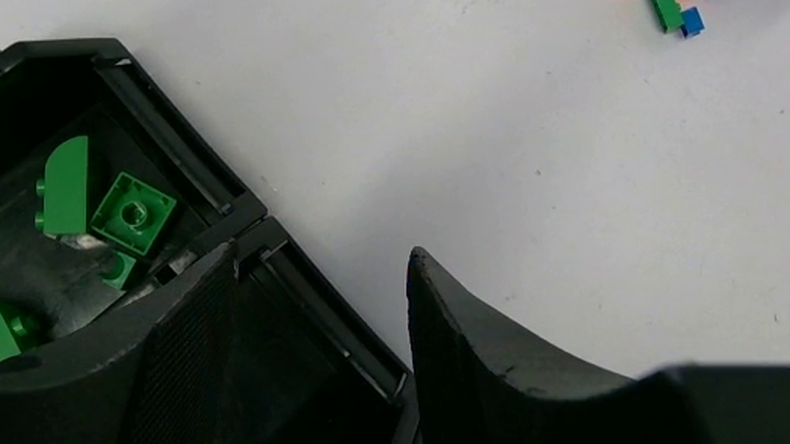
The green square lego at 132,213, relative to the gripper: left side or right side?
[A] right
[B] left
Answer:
B
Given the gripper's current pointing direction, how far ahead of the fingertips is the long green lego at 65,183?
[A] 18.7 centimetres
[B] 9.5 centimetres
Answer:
B
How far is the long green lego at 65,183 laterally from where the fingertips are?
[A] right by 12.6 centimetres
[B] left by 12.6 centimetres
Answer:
B
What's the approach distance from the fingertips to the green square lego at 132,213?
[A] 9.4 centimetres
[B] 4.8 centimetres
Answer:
A
